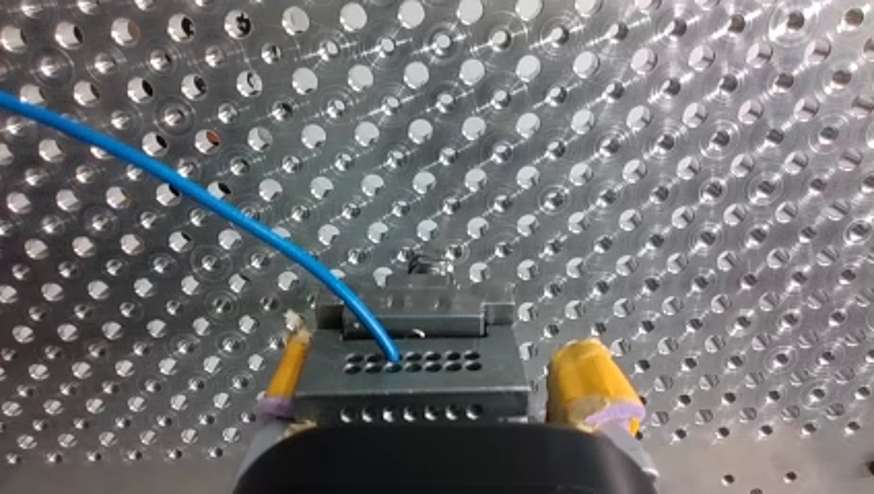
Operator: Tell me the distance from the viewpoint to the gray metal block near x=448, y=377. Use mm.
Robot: Around 123 mm.
